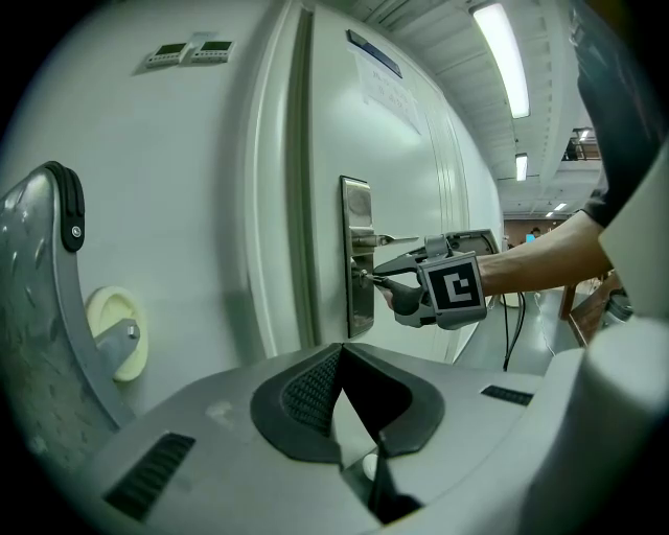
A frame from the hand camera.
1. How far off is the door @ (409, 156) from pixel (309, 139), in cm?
33.5
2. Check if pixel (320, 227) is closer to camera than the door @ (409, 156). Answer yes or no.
Yes.
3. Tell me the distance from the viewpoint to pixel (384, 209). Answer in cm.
34.4
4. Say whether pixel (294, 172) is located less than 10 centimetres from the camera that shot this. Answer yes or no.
No.
